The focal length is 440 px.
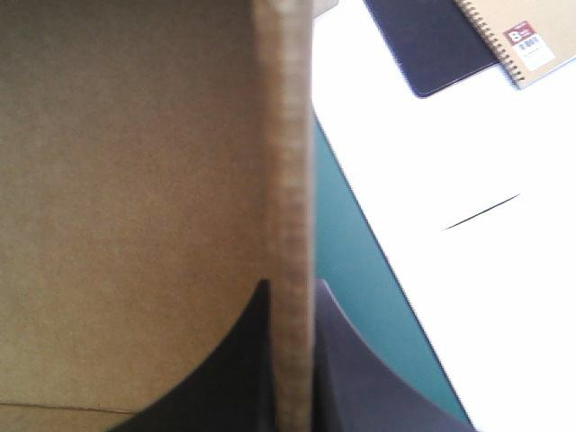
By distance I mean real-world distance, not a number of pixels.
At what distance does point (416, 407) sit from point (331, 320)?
31 mm

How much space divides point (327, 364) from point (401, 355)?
0.830ft

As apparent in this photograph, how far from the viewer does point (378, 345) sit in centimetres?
30.8

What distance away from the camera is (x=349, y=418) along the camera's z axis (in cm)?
6.2

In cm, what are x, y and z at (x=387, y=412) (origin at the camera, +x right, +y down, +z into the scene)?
(1.4, 3.1, 6.4)

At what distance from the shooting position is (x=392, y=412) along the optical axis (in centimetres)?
6.4

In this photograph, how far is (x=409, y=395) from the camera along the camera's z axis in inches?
2.75

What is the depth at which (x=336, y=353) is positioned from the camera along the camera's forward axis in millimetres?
83

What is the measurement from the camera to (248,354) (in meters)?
0.082

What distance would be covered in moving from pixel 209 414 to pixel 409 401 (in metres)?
0.030

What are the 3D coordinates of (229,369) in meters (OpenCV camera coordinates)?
(-0.010, 0.030, 0.076)

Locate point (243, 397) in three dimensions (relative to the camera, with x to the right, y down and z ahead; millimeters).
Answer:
(-7, 31, 68)

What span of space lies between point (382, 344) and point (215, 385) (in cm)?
26.0

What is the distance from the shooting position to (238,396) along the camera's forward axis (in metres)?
0.068

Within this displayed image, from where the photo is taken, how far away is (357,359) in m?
0.081

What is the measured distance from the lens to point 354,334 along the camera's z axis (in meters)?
0.091

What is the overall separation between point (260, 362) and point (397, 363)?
25.5cm
